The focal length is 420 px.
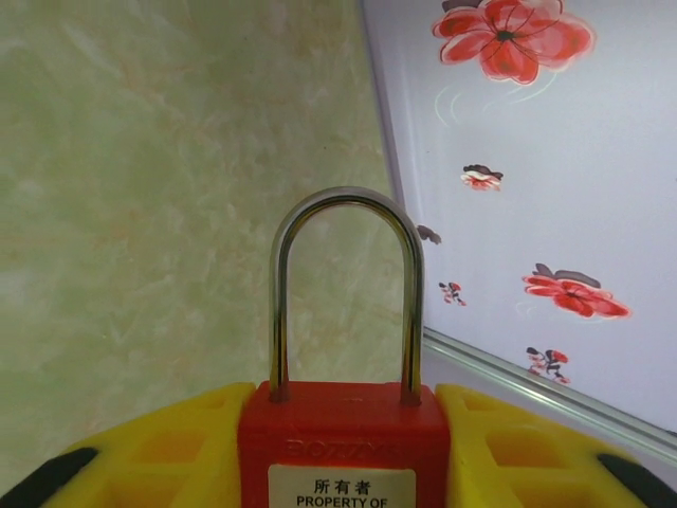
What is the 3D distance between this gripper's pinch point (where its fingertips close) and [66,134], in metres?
0.18

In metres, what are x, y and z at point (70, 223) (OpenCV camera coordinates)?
(-0.135, -0.015, 0.208)

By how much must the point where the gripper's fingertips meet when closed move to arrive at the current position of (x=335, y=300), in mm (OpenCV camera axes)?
(-4, 22, 371)

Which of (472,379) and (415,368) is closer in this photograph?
(415,368)

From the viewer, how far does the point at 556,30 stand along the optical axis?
0.993 ft

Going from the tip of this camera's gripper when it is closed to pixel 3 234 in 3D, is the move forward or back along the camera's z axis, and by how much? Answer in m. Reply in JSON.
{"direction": "forward", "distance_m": 0.090}

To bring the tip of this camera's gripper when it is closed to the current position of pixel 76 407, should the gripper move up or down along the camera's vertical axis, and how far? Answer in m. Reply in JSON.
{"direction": "down", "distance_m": 0.061}

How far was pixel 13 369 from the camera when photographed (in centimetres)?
20.7

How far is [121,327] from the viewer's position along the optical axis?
0.25 metres

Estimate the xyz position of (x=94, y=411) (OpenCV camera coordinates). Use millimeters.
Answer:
(-151, 97, 254)

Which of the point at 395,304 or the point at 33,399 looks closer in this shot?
the point at 33,399

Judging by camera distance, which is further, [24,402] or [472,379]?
[472,379]

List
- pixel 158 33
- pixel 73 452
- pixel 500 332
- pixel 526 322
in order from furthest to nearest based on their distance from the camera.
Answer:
pixel 500 332
pixel 526 322
pixel 158 33
pixel 73 452

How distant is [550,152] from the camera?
38.3 cm

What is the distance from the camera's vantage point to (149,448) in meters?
0.07

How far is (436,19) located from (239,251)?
9.84 inches

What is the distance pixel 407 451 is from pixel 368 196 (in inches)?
1.83

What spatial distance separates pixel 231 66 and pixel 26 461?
256 mm

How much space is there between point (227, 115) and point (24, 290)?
150mm

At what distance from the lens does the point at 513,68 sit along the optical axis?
1.119 ft

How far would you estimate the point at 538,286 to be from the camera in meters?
0.54

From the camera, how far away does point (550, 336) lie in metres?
0.61

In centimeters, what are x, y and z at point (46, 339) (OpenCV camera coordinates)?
(-15.3, 4.5, 21.5)

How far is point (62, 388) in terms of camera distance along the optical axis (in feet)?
0.76

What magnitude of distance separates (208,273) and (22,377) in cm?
12.0

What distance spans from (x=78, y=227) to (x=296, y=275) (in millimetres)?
203

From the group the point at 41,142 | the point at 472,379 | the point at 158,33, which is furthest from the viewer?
the point at 472,379
